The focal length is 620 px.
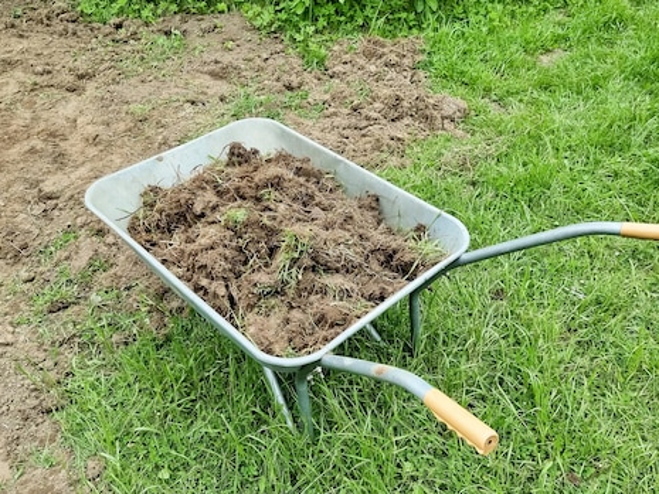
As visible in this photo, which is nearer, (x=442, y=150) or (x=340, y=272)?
(x=340, y=272)

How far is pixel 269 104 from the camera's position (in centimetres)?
384

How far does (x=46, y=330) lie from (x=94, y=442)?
66 centimetres

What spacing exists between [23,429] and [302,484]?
109 cm

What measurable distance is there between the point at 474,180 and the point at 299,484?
1.86 m

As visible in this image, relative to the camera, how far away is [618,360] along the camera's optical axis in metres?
2.47

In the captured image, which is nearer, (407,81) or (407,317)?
(407,317)

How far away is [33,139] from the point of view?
369 centimetres

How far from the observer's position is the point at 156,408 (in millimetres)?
2310

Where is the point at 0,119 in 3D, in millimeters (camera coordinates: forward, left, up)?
(3865, 2073, 803)

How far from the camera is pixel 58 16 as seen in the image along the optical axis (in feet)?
15.9

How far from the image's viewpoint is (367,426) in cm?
218

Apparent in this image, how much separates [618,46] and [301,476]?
3472 mm

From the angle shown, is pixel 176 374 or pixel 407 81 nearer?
pixel 176 374

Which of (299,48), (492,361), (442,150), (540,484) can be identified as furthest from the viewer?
(299,48)

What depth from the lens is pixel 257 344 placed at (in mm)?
2009

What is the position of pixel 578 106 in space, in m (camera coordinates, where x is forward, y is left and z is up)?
(3.67, -1.43, 0.80)

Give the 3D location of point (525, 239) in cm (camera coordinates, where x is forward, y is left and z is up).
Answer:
(205, -63, 2)

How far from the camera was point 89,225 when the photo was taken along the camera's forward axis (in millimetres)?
3106

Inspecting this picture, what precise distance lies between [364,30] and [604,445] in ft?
10.6

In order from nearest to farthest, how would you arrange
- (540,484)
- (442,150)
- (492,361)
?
(540,484)
(492,361)
(442,150)

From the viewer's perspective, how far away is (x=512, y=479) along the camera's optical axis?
2.11 m

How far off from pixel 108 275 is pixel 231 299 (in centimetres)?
94
